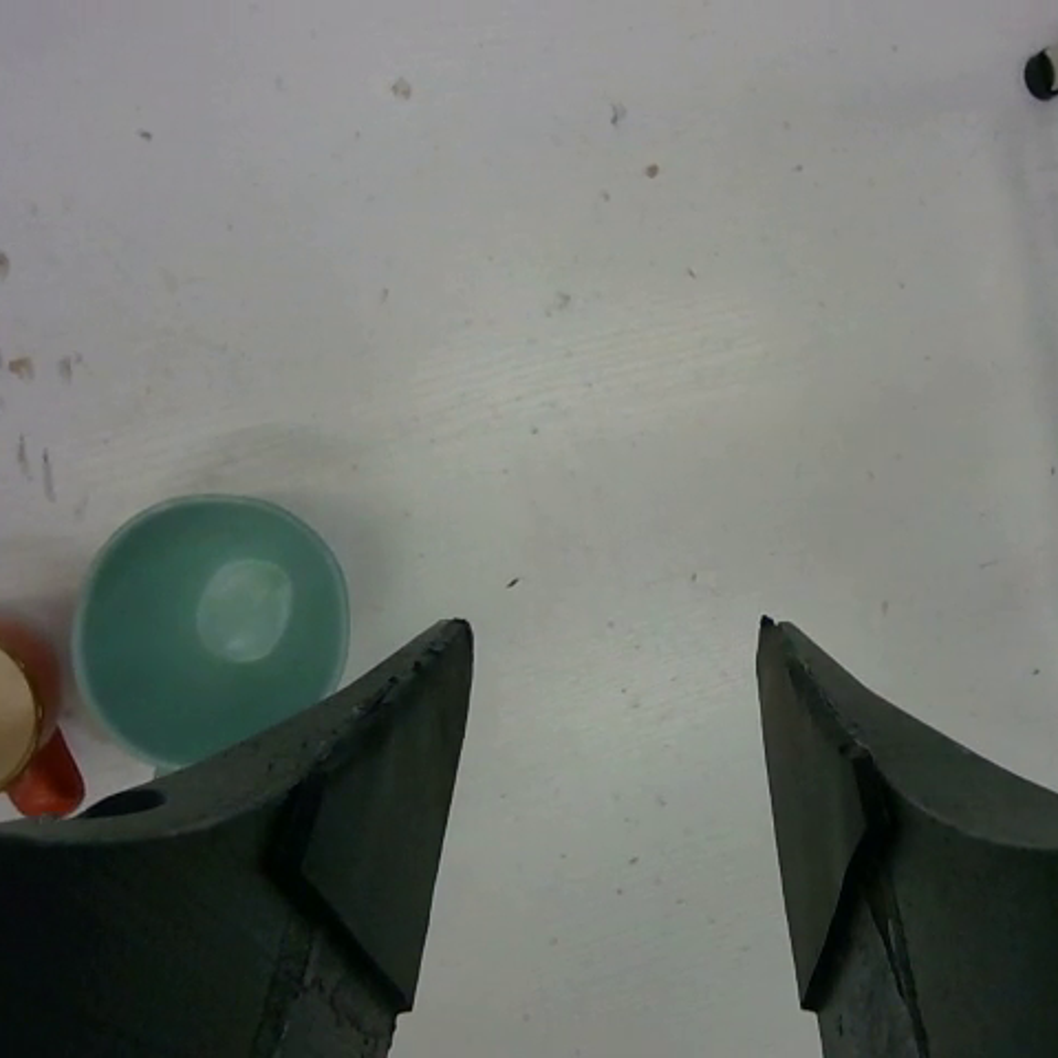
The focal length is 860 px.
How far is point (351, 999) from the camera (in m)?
0.088
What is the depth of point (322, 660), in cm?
30.9
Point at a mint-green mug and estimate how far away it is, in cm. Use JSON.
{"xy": [212, 605], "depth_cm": 33.7}
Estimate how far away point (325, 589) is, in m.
0.313
